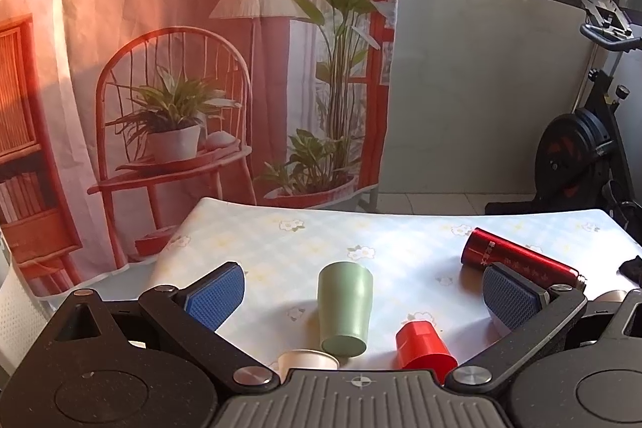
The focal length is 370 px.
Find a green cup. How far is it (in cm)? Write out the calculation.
Location: (345, 282)
Edge pixels: (318, 307), (371, 310)
Apparent size = √((371 - 318)² + (310 - 307)²) = 53 px
Real size ≈ 6.1 cm
Depth = focal length × real size / apparent size = 370 × 6.1 / 53 = 42.6 cm
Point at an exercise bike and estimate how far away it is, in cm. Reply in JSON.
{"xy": [580, 159], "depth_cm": 123.1}
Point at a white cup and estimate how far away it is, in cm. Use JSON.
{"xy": [309, 359], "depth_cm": 32.3}
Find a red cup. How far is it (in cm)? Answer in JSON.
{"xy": [420, 346], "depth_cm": 35.5}
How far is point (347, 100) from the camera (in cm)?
111.3
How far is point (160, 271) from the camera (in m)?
0.478
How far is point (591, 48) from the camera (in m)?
1.404
